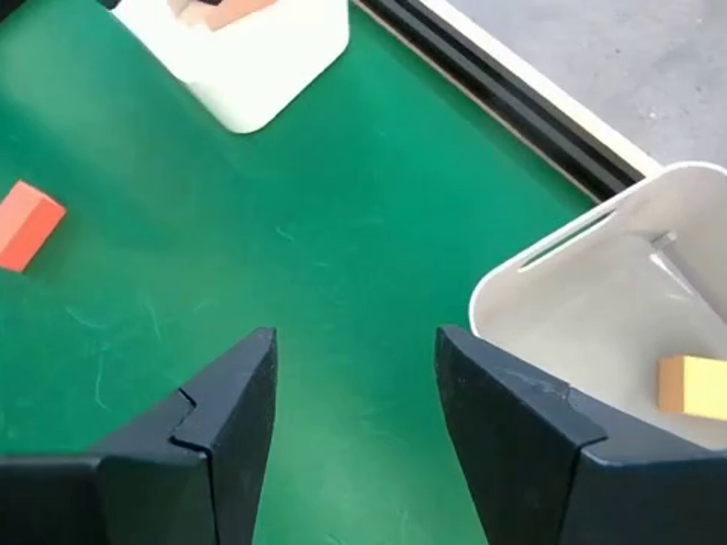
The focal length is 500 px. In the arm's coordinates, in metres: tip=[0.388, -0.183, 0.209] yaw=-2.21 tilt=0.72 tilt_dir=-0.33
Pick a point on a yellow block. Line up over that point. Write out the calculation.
Yellow block: pixel (706, 385)
Going straight down, the gripper lands at: (426, 405)
Gap right in the picture ≈ 0.140 m
Gap up in the picture ≈ 0.007 m
Picture right, in the arm's axes = (cos(yaw), sin(yaw)) = (cos(-2.21), sin(-2.21)) = (-0.597, -0.803)
Picture up, in the arm's axes = (-sin(yaw), cos(yaw)) = (0.803, -0.597)
Move = gap right × picture right + gap up × picture up = 0.140 × (-0.597, -0.803) + 0.007 × (0.803, -0.597) = (-0.078, -0.117) m
New position = tip + move = (0.388, -0.183) + (-0.078, -0.117) = (0.310, -0.300) m
Distance to move = √((-0.078)² + (-0.117)²) = 0.141 m
Lined up before moving (within 0.02 m)? 0.141 ≥ 0.02, so no
